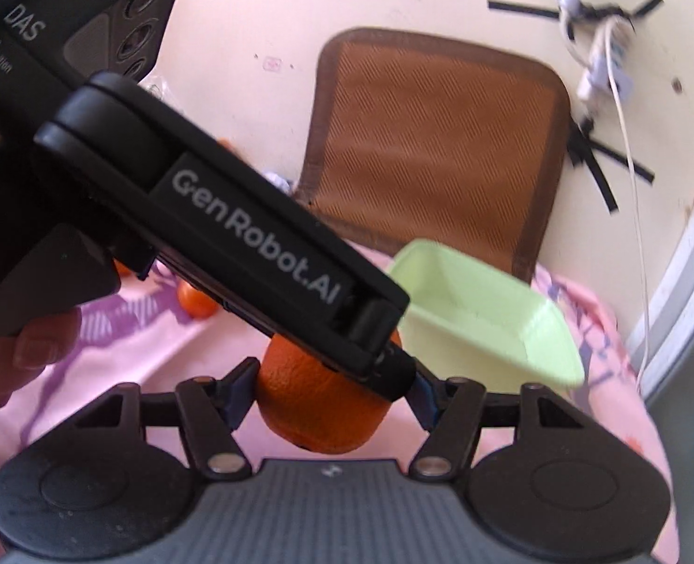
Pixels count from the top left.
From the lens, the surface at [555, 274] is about fifty-five centimetres away.
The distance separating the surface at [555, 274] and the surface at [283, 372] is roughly fifty-nine centimetres.
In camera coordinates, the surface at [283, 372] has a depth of eleven centimetres.
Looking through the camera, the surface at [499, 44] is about forty-five centimetres away.
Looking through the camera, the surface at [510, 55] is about forty-four centimetres away.
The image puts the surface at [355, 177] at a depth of sixty-one centimetres.
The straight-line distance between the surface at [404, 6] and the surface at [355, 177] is thirty-four centimetres.
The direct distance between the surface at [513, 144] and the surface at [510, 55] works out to sixteen centimetres.
